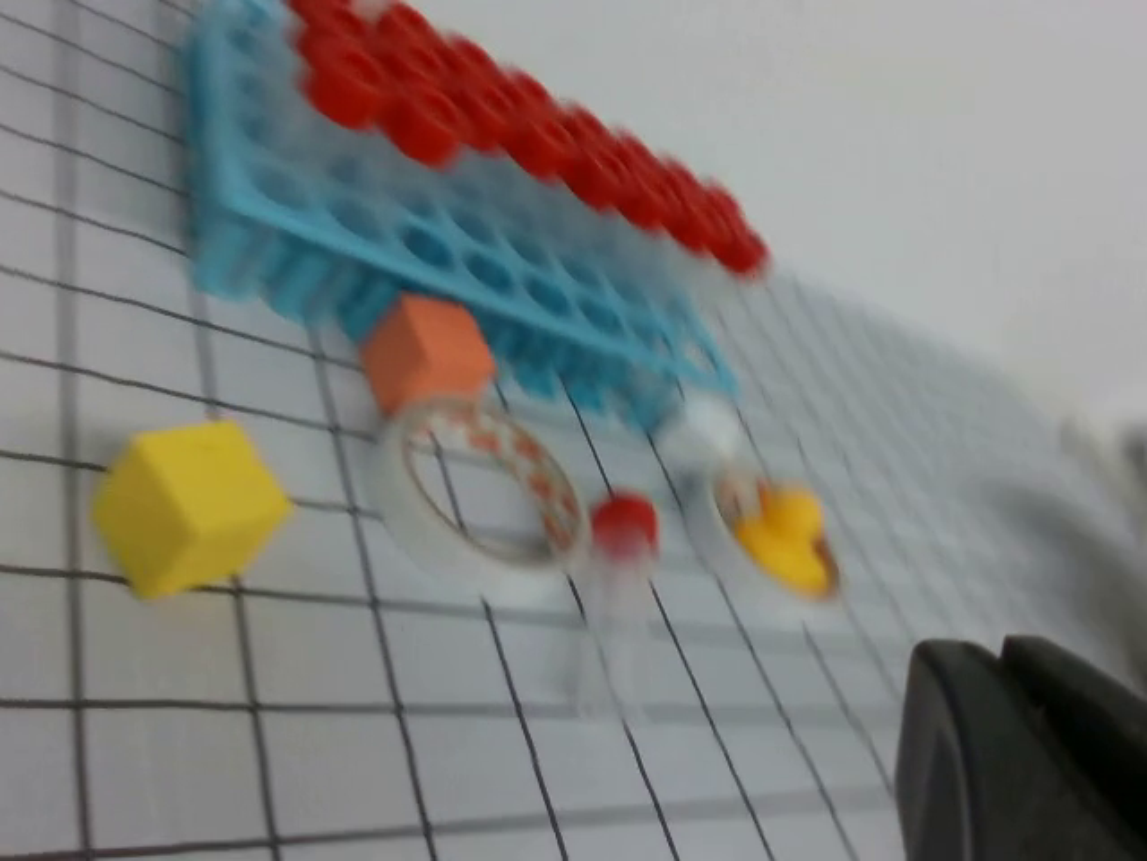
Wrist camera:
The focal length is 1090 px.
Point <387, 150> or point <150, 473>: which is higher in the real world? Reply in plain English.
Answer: It's point <387, 150>.
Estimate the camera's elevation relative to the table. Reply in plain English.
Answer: It's 247 millimeters up.
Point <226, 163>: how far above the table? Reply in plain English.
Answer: It's 49 millimeters up.
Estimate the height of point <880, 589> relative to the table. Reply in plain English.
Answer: Its height is 0 millimeters.
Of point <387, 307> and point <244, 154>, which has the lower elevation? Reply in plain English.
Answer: It's point <387, 307>.
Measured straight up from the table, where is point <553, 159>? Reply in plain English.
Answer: It's 102 millimeters up.
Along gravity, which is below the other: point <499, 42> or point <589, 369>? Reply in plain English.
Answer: It's point <589, 369>.
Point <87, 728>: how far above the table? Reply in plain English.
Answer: It's 0 millimeters up.
